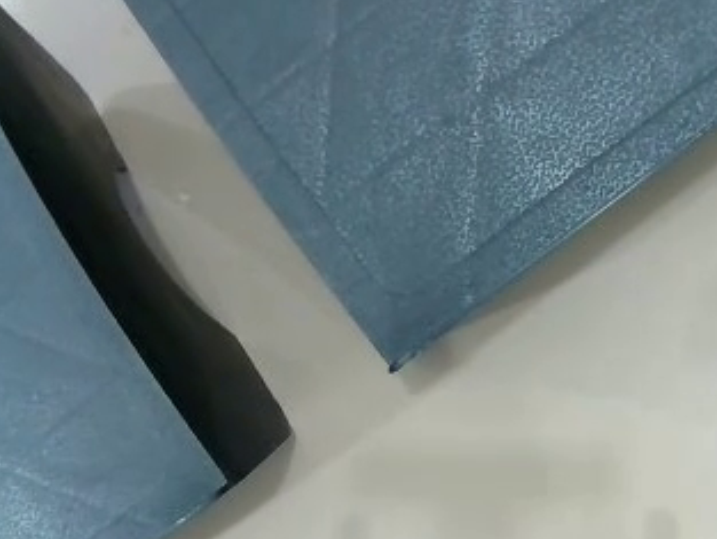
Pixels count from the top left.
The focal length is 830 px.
Let me know the depth of point 546,223. Answer: Roughly 192mm.
what is distance of point 243,496 to the camera Answer: I'd estimate 270mm.
Which one is more distant from the lens: point 24,97 or point 402,223? Answer: I'd go with point 24,97.
In this picture, how far from the camera is point 711,487? Answer: I'd say 222mm.
From this vantage point, how far off is point 383,49? Answer: That's 198mm.
What's the depth to point 92,423? Answer: Somewhere near 213mm.
